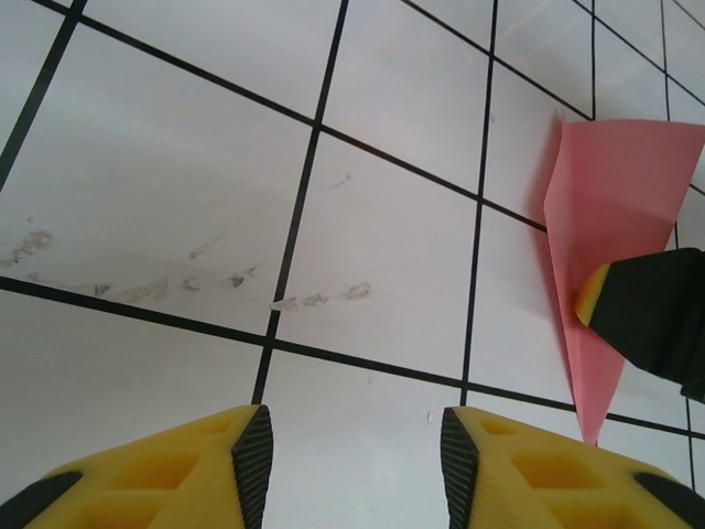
What's the lateral misalignment of the pink paper at (622, 173) relative to the jaws?
A: right 17 centimeters B: left 17 centimeters
A
Along the approach vector, what's the offset from the TCP to the pink paper at (622, 173)?
A: 20 centimeters B: 12 centimeters C: 34 centimeters D: 58 centimeters
A
